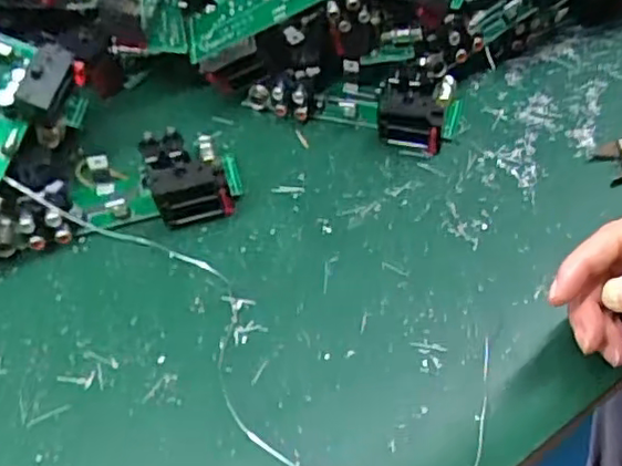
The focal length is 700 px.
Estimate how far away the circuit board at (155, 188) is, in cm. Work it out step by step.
Edge pixels: (74, 177), (240, 177)
Real span ≈ 9.8 cm
Span in the image = 240 − 74 = 166 px
Depth = focal length × real span / span in the image = 700 × 9.8 / 166 = 41.3 cm
